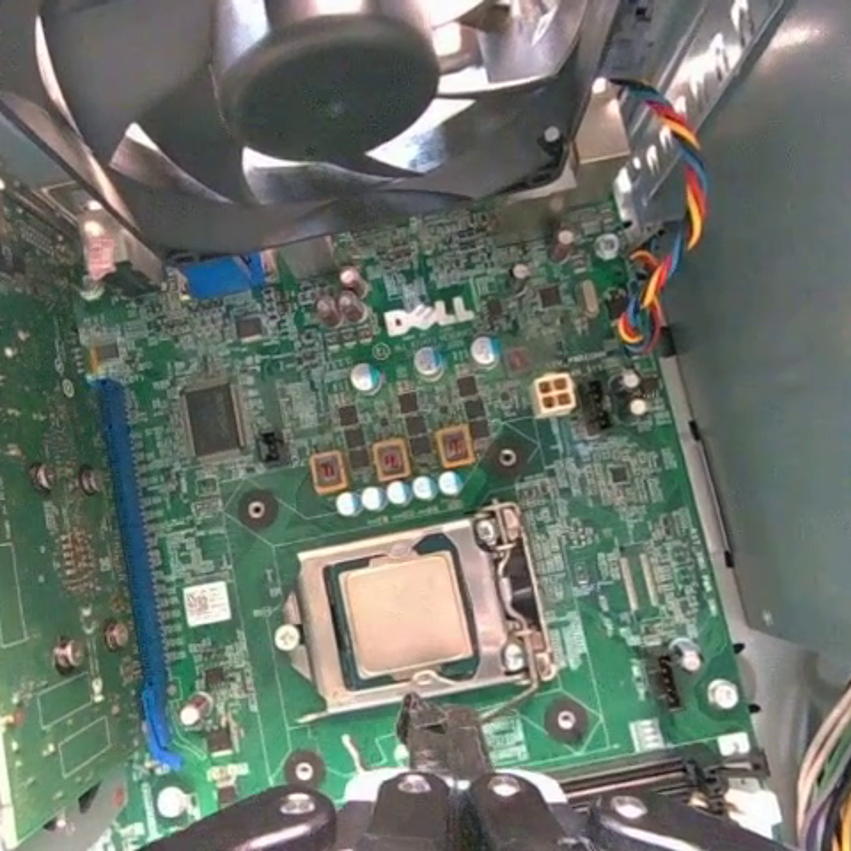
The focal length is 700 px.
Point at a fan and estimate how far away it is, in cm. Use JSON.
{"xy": [233, 124], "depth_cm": 11.5}
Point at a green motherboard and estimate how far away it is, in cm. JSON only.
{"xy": [398, 470], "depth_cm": 20.2}
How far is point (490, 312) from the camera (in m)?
0.209
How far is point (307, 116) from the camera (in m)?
0.117
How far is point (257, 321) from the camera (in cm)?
21.4
